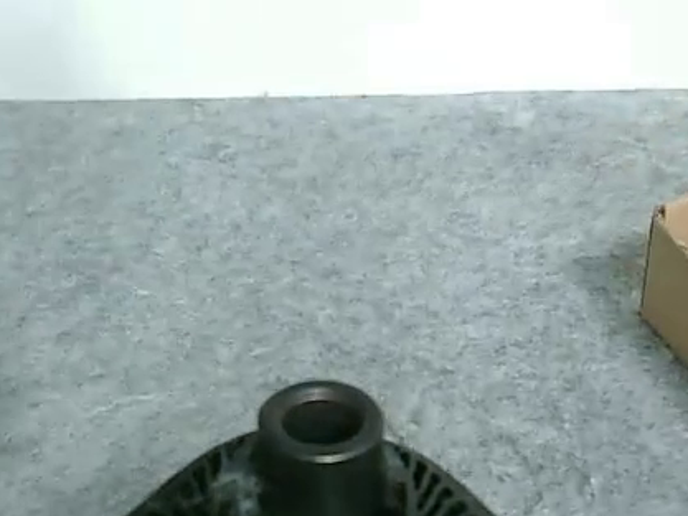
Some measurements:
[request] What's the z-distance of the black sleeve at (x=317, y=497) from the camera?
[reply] around 10.1 cm
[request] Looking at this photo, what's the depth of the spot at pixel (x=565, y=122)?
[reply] around 38.8 cm
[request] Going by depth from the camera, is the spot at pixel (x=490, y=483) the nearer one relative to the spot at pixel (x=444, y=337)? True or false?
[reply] true
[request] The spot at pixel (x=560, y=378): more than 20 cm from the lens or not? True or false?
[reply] true
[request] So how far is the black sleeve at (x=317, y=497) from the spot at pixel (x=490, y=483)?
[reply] around 14.9 cm
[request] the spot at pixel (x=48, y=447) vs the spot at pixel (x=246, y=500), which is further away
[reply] the spot at pixel (x=48, y=447)
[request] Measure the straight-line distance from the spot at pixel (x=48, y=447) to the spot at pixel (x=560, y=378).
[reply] around 19.0 cm
